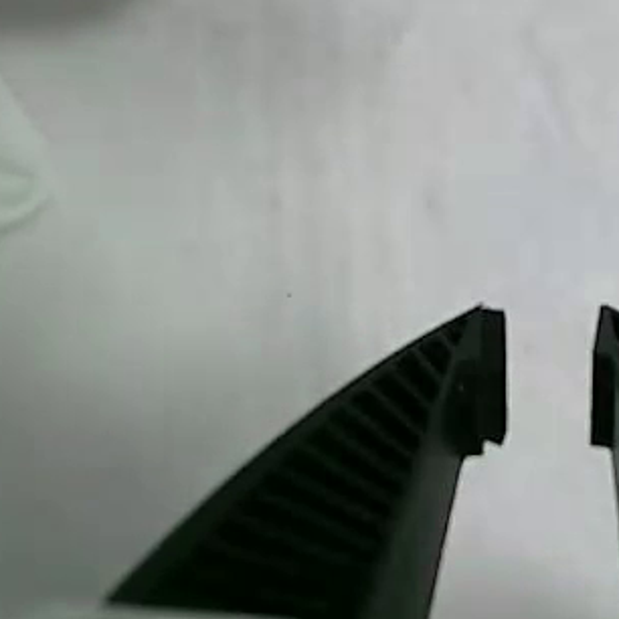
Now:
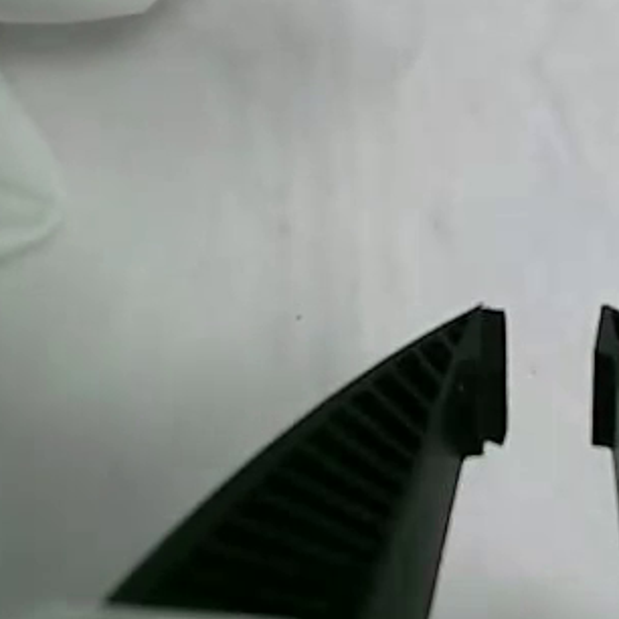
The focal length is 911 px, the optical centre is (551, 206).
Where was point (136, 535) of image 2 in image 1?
[127, 515]
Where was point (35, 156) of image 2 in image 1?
[19, 133]
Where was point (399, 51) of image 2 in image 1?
[389, 26]
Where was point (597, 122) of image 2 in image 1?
[590, 98]
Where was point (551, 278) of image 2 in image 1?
[544, 256]
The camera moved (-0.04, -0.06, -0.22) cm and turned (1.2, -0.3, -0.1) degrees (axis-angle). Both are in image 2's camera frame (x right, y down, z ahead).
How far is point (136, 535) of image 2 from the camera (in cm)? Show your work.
Match in image 1: (127, 515)
Lens distortion: small
Corrected for the turn = (127, 515) rotated by (-1.2, 0.3, 0.1) degrees = (129, 535)
Parallax in x = 129 - 136 = -7 px, too small to triangulate
Depth ~ 21.6 cm
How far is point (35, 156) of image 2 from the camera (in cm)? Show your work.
Match in image 1: (19, 133)
Lens distortion: small
Corrected for the turn = (19, 133) rotated by (-1.2, 0.3, 0.1) degrees = (26, 151)
Parallax in x = 26 - 35 = -9 px, too small to triangulate
Depth ~ 19.2 cm
